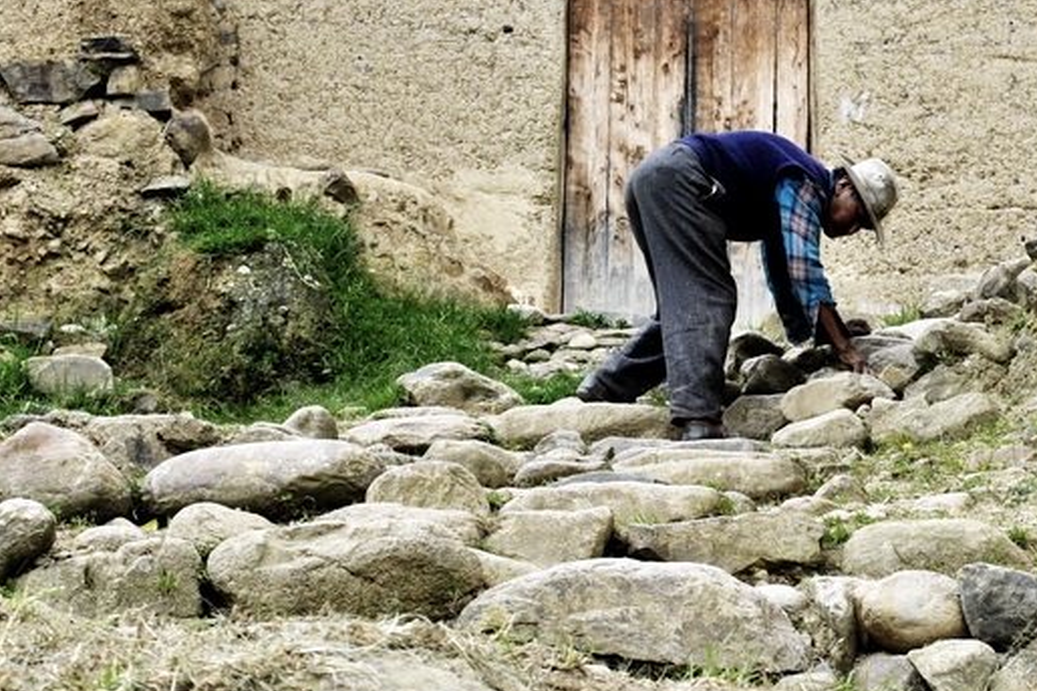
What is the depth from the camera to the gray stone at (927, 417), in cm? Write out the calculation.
Edges: (869, 427), (1001, 411)
Actual size parallel to the image plane ≈ 38.8 cm
Size in the image = √((1001 − 869)² + (427 − 411)²) = 133 px
Focal length ≈ 2160 px
Depth = focal length × actual size / size in the image = 2160 × 38.8 / 133 = 630.1 cm
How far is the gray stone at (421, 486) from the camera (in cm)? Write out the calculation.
Edges: (369, 486), (490, 505)
Actual size parallel to the image plane ≈ 26.6 cm
Size in the image = √((490 − 369)² + (505 − 486)²) = 122 px
Depth = focal length × actual size / size in the image = 2160 × 26.6 / 122 = 471.0 cm
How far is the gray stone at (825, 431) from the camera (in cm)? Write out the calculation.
Edges: (772, 434), (868, 433)
Actual size parallel to the image plane ≈ 28.1 cm
Size in the image = √((868 − 772)² + (434 − 433)²) = 96 px
Depth = focal length × actual size / size in the image = 2160 × 28.1 / 96 = 632.2 cm
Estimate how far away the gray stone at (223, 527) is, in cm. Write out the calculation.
Edges: (165, 531), (272, 523)
Actual size parallel to the image plane ≈ 21.2 cm
Size in the image = √((272 − 165)² + (531 − 523)²) = 107 px
Depth = focal length × actual size / size in the image = 2160 × 21.2 / 107 = 428.0 cm
